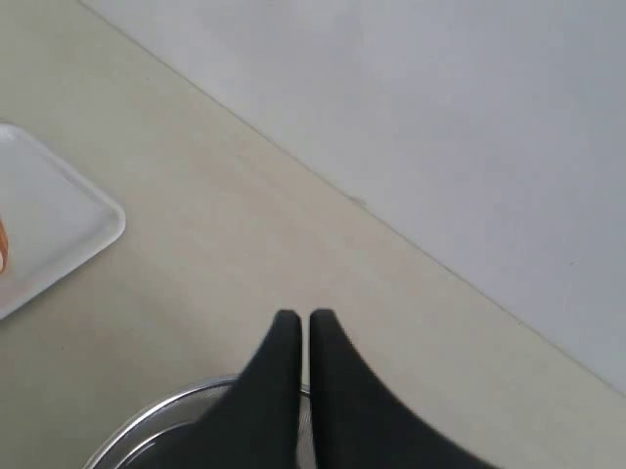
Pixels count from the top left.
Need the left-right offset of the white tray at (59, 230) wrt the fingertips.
Left: 8.0 inches
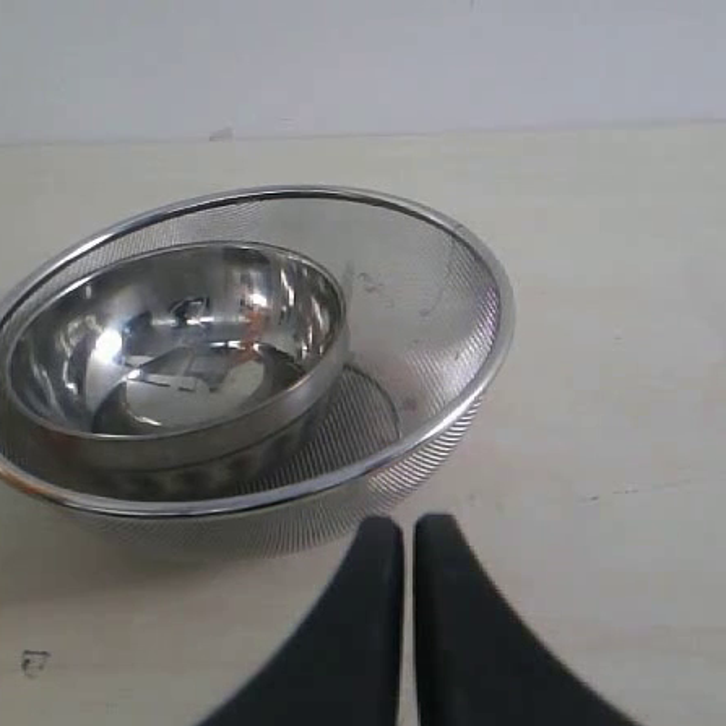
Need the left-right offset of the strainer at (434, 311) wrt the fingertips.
Right: 0.4 inches
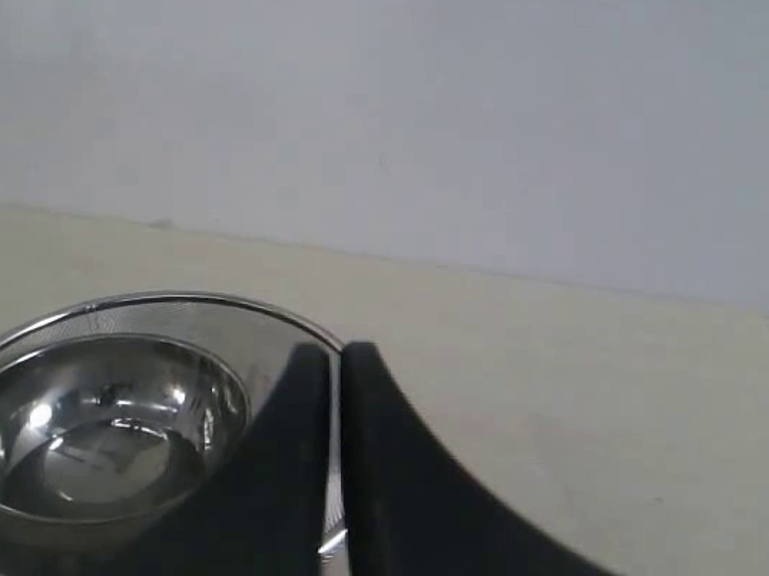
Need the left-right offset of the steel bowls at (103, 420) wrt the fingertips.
Left: 4.5 inches
